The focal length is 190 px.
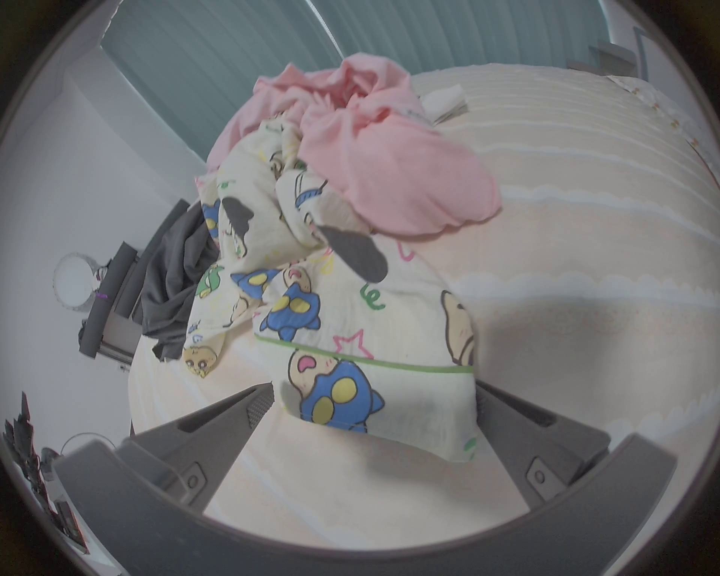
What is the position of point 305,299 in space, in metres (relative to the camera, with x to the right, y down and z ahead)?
(-0.033, 0.007, 0.116)

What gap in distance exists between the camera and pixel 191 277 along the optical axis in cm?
18.4

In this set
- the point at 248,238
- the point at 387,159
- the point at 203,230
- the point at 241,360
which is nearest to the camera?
the point at 387,159

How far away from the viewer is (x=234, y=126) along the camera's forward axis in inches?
6.46

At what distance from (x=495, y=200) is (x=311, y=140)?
0.399ft

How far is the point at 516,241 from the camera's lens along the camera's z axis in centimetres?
9.1

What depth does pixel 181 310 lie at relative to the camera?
0.169 metres

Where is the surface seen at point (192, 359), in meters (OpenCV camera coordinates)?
(-0.152, 0.065, 0.136)

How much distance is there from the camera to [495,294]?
0.085 metres

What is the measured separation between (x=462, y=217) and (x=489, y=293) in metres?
0.047

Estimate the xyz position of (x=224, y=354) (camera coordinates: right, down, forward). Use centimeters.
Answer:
(-12.3, 6.0, 14.9)

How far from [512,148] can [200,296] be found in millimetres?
346

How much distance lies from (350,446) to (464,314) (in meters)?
0.085

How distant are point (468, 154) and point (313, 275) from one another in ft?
0.402

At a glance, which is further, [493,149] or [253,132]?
[253,132]

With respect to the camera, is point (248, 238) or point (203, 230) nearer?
point (248, 238)

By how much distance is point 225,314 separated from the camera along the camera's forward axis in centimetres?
14.9

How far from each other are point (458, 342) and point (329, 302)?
0.240 ft

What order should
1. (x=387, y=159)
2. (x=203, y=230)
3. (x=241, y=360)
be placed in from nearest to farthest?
(x=387, y=159)
(x=241, y=360)
(x=203, y=230)

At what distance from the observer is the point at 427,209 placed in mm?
96

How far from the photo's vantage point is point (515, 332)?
0.073m

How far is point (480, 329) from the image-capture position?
0.082m
